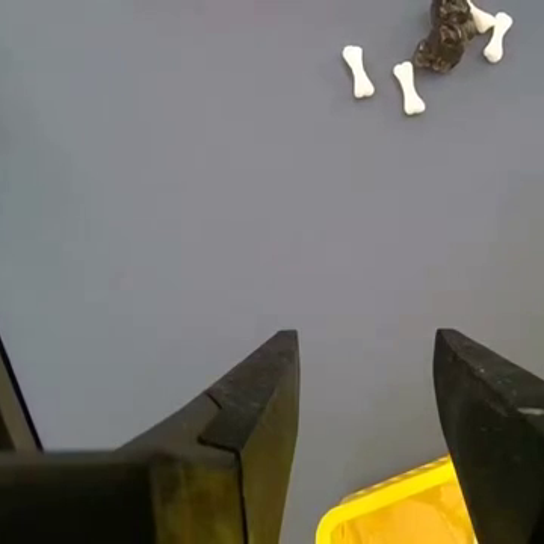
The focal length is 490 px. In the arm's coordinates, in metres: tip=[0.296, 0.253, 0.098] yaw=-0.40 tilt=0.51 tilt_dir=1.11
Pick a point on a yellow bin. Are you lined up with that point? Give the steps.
Yellow bin: pixel (408, 511)
Where the gripper would land: (343, 350)
Offset right in the image ≈ 0.027 m
Offset up in the image ≈ -0.066 m
Image right, in the arm's axes = (cos(yaw), sin(yaw)) = (cos(-0.40), sin(-0.40)) = (0.921, -0.389)
Image up, in the arm's axes = (-sin(yaw), cos(yaw)) = (0.389, 0.921)
Move = offset right × image right + offset up × image up = 0.027 × (0.921, -0.389) + (-0.066) × (0.389, 0.921) = (-0.001, -0.071) m
Goal = tip + move = (0.296, 0.253) + (-0.001, -0.071) = (0.295, 0.182) m
Length of the move = √((-0.001)² + (-0.071)²) = 0.071 m
Lined up (within 0.02 m)? 0.071 ≥ 0.02, so no
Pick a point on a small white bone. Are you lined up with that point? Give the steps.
Small white bone: pixel (351, 52)
Where the gripper would land: (343, 350)
Offset right in the image ≈ 0.005 m
Offset up in the image ≈ 0.137 m
Image right, in the arm's axes = (cos(yaw), sin(yaw)) = (cos(-0.40), sin(-0.40)) = (0.921, -0.389)
Image up, in the arm's axes = (-sin(yaw), cos(yaw)) = (0.389, 0.921)
Move = offset right × image right + offset up × image up = 0.005 × (0.921, -0.389) + 0.137 × (0.389, 0.921) = (0.058, 0.124) m
Goal = tip + move = (0.296, 0.253) + (0.058, 0.124) = (0.354, 0.377) m
Length of the move = √(0.058² + 0.124²) = 0.137 m
Lined up (within 0.02 m)? 0.137 ≥ 0.02, so no
